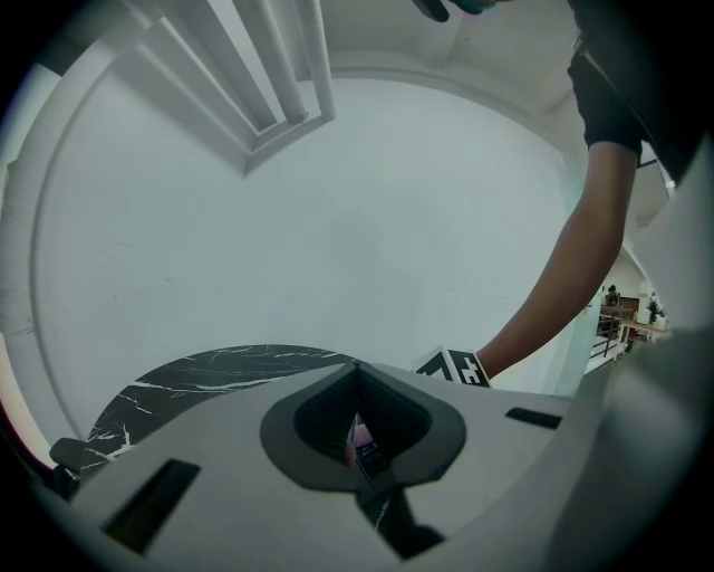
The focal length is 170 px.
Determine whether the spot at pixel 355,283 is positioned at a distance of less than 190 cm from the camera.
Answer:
yep
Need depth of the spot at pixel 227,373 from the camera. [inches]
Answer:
15.2
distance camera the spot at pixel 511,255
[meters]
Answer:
0.743
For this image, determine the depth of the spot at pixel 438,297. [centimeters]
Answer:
78.3
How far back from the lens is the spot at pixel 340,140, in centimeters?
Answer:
75.3
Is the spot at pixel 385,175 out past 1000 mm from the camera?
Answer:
nope
